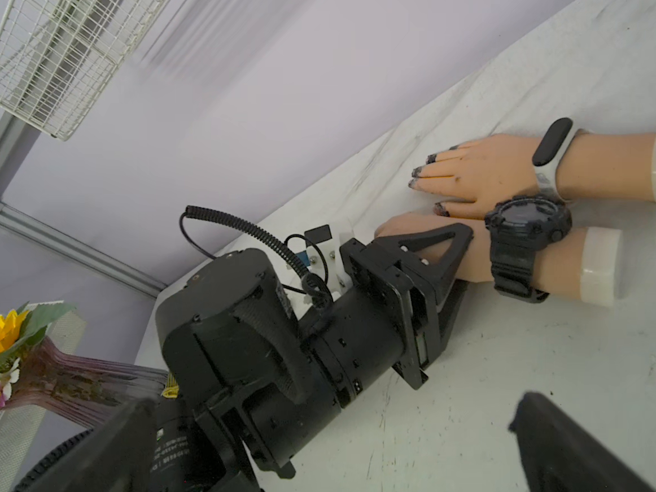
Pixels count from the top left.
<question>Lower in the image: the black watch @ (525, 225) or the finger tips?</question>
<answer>The finger tips.</answer>
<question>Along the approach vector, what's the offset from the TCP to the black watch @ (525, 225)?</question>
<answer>15.9 centimetres.</answer>
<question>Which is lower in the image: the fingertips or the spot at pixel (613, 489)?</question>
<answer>The spot at pixel (613, 489).</answer>
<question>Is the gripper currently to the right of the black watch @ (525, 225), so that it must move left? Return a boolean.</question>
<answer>False</answer>
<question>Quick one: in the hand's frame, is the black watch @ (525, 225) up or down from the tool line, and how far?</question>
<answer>Down: 4.0 centimetres.</answer>
